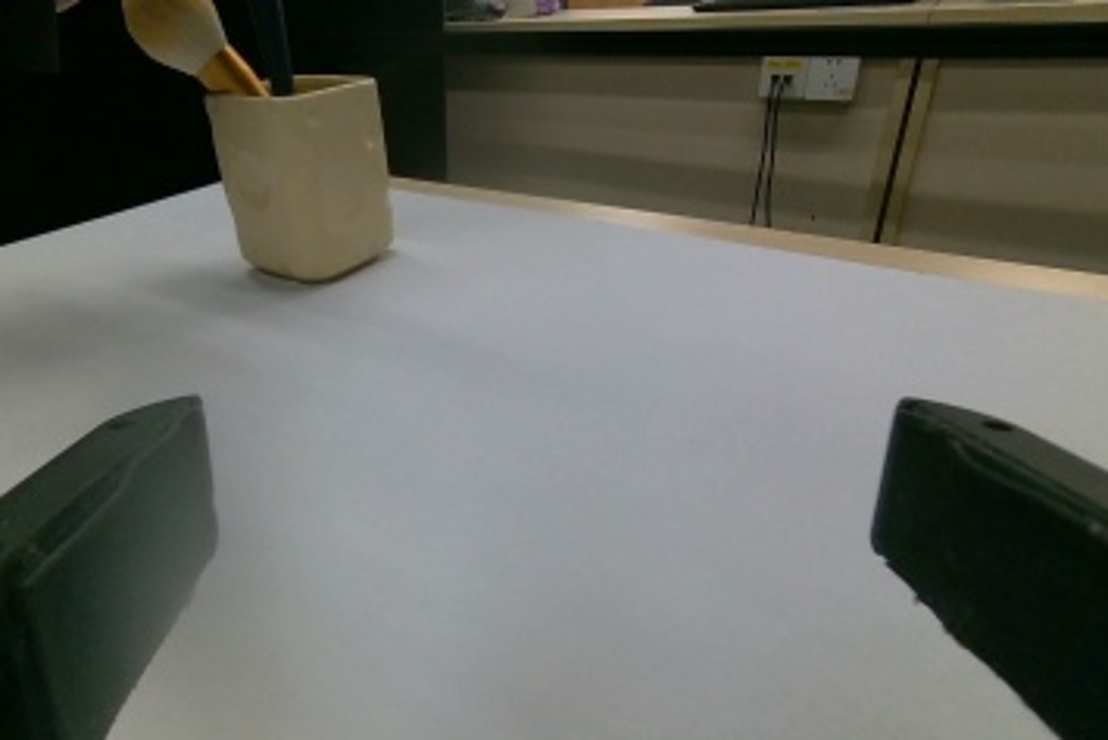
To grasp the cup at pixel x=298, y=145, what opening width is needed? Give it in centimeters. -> 9.7 cm
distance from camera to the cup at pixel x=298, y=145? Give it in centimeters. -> Close to 36.8 cm.
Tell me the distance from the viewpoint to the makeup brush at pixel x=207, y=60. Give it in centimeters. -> It's about 37.3 cm away.
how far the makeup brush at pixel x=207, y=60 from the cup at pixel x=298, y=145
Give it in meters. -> Somewhere around 0.071 m.
